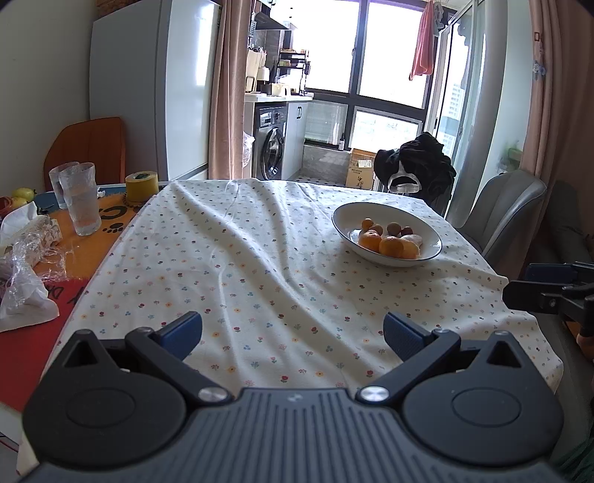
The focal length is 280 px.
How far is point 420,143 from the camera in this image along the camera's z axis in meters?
1.306

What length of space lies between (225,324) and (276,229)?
0.235m

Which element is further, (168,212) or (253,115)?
(253,115)

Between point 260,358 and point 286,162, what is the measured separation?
2.421m

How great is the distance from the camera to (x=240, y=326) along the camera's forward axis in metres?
0.304

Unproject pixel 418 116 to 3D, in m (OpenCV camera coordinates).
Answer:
(1.318, -1.385, 2.452)

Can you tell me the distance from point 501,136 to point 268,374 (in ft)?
5.076

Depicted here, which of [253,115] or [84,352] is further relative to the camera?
[253,115]

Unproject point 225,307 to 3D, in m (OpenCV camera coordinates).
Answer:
(-0.084, 0.073, 0.324)

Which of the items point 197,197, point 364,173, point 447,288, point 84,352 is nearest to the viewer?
point 84,352

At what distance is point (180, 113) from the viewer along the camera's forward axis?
1002 millimetres

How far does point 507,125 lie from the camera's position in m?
1.013

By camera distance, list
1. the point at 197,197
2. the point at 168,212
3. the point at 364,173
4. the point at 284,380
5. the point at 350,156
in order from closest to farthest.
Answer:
1. the point at 284,380
2. the point at 168,212
3. the point at 197,197
4. the point at 364,173
5. the point at 350,156

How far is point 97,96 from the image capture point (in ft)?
2.985

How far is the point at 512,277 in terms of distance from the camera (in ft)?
3.688

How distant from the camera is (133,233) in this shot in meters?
0.426

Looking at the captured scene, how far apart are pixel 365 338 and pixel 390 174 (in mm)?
1243

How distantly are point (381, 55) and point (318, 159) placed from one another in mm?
1398

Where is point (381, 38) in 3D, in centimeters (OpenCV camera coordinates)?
(90.0, -215.5, 213.0)

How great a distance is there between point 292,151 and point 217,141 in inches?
55.02

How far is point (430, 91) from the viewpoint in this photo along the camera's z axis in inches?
88.54

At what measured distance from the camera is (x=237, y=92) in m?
1.257

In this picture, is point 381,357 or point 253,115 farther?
point 253,115
